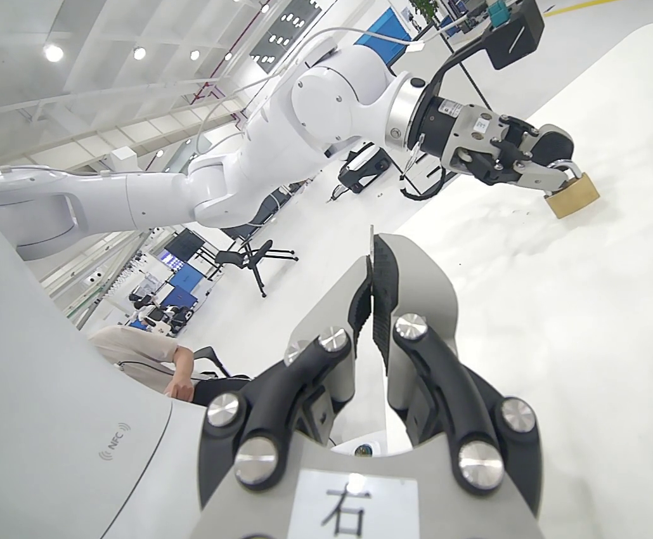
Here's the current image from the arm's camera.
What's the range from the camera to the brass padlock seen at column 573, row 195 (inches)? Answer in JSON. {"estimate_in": 10.9}
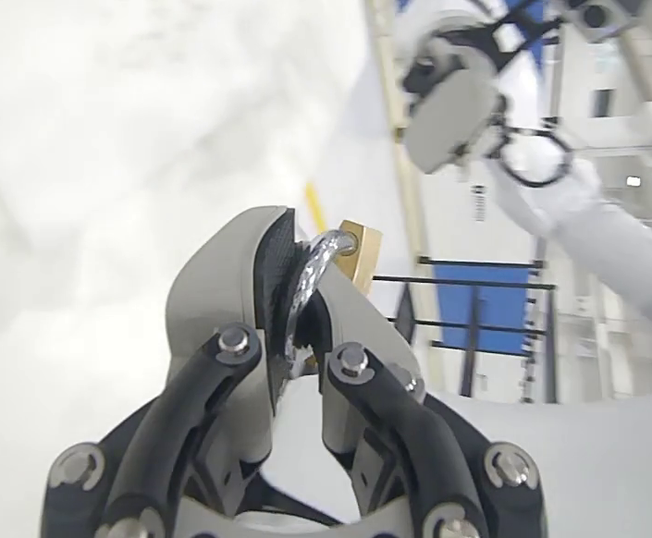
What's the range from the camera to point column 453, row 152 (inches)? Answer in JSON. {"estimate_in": 9.6}
